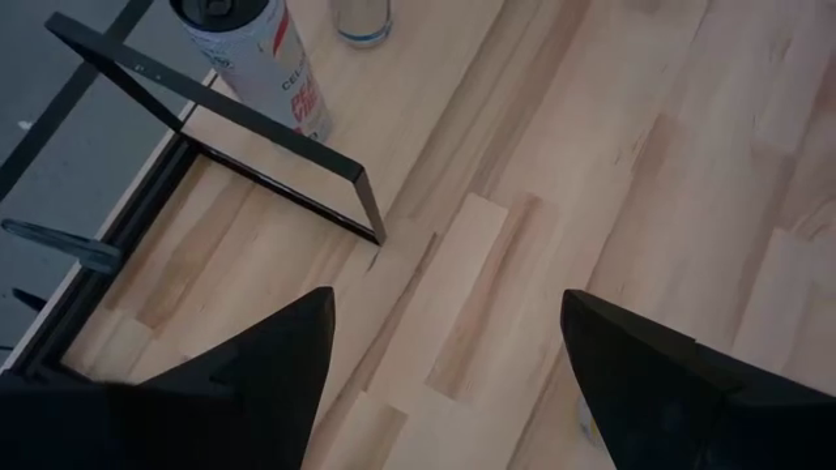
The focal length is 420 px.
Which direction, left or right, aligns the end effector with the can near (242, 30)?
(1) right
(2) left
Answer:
(2)
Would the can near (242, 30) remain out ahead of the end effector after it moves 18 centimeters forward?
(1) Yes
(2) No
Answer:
(2)
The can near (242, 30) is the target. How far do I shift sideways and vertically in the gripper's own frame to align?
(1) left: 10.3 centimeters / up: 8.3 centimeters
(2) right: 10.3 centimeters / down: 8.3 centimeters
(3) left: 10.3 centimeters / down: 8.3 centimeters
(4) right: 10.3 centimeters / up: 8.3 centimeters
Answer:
(1)
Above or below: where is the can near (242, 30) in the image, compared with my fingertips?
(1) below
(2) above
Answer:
(2)
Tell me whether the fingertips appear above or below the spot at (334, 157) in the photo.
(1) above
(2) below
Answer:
(2)
